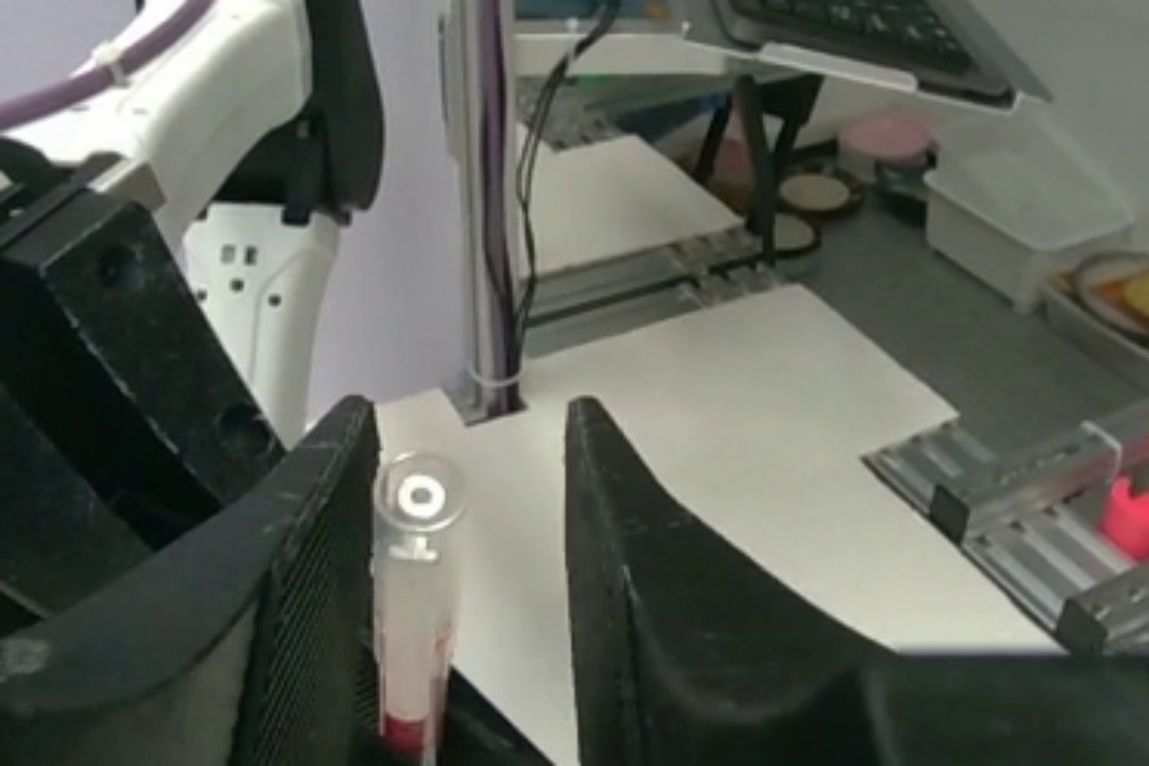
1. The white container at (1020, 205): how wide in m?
0.34
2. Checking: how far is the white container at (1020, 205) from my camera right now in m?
2.53
